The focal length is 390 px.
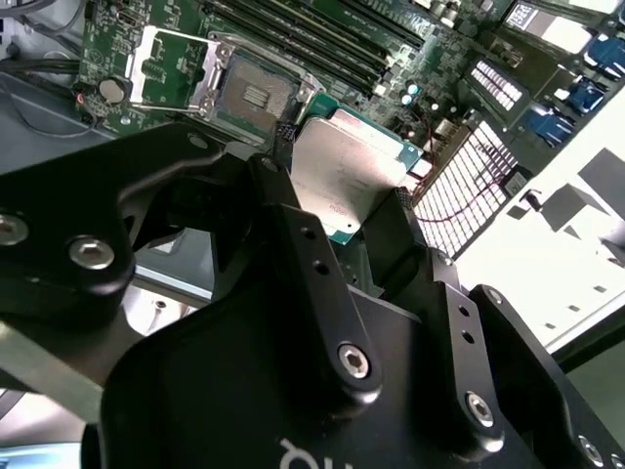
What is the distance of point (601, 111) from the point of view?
0.585ft

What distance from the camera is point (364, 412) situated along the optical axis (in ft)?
0.222

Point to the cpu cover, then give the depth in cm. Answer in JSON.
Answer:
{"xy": [169, 58], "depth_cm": 31.3}

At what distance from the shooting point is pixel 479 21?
0.284 m

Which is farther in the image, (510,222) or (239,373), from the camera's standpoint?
(510,222)

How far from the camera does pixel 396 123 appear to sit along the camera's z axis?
0.335 metres

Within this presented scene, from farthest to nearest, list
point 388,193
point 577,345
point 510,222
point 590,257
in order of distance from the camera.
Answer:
point 577,345 → point 590,257 → point 510,222 → point 388,193

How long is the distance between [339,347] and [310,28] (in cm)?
28.7

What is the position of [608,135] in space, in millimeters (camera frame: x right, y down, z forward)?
(143, -47, 183)

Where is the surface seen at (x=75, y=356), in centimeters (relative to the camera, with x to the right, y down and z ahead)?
(-3.7, 1.9, 6.0)

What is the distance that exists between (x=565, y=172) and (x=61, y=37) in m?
0.386

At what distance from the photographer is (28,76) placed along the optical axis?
340mm

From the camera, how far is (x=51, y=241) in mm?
61

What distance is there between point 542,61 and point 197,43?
0.801ft

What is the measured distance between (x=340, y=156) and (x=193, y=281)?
0.540ft

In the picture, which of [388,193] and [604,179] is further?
[604,179]

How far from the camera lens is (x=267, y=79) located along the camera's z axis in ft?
1.038

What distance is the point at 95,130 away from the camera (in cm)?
34.8
